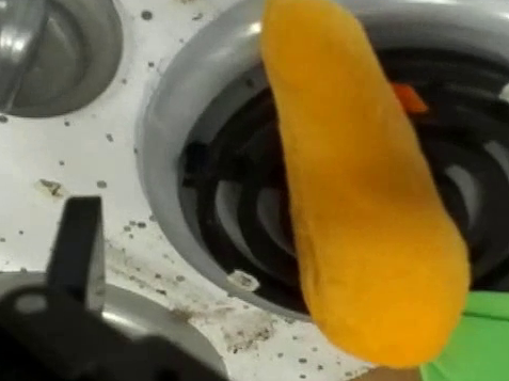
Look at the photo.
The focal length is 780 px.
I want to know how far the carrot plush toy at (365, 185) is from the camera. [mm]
157 mm

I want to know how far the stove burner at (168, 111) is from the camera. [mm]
208 mm

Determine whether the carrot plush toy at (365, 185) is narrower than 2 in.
Yes

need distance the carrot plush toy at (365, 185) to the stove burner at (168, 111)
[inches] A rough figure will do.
3 in

